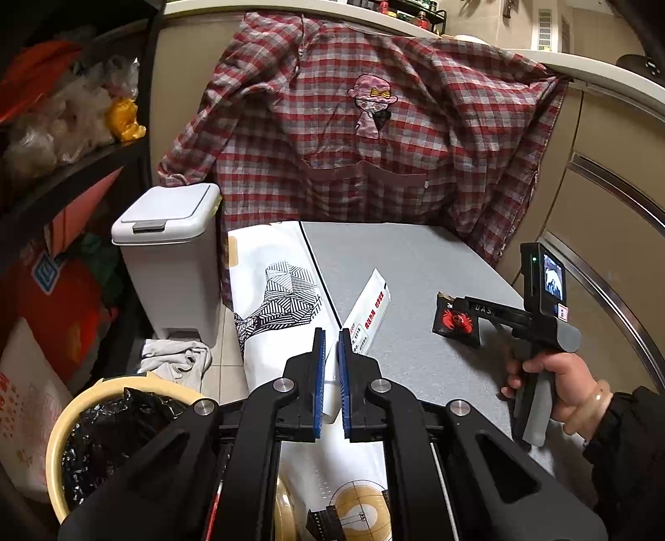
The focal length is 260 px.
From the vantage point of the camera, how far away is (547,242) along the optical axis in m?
0.376

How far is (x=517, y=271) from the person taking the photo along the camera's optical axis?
45.5 cm

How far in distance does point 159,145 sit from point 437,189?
0.666 metres

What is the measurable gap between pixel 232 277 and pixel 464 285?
38.5cm

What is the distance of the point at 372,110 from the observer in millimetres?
484

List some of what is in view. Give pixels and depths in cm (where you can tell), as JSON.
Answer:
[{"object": "long white wrapper", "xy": [370, 310]}, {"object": "white lidded bin", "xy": [171, 258], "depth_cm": 39.0}, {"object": "plaid shirt", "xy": [374, 137], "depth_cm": 51.6}, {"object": "grey table", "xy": [399, 258], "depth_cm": 44.6}, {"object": "grey rag", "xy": [175, 360], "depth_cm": 49.2}, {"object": "black bag", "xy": [112, 433]}]

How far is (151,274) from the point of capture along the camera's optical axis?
0.398m

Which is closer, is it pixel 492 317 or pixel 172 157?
pixel 492 317

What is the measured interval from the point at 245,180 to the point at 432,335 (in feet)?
1.683

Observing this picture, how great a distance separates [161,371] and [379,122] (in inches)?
29.40

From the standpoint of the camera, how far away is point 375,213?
624mm

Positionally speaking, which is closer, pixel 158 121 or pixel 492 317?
pixel 492 317

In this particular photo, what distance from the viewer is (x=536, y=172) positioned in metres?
0.372

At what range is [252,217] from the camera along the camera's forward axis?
0.595 metres

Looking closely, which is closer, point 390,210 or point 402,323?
point 402,323

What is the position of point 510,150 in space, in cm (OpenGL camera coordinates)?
(35.3, 24.2, -37.9)

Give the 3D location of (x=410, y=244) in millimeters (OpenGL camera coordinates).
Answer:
(157, 53, -501)

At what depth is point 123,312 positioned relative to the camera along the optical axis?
0.462m
